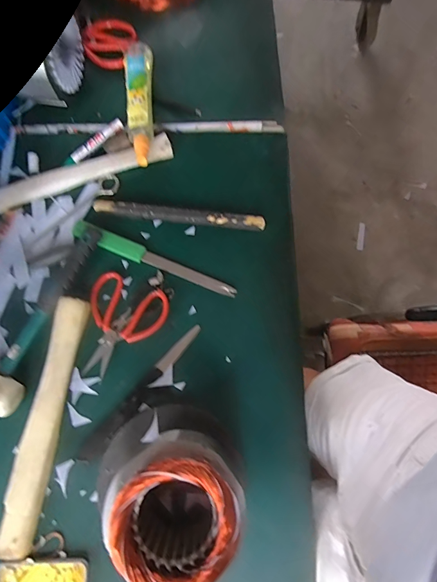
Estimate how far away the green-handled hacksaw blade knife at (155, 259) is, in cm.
55.4
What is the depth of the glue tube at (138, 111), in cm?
59.6
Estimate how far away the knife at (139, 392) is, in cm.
51.4
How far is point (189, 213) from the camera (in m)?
0.56
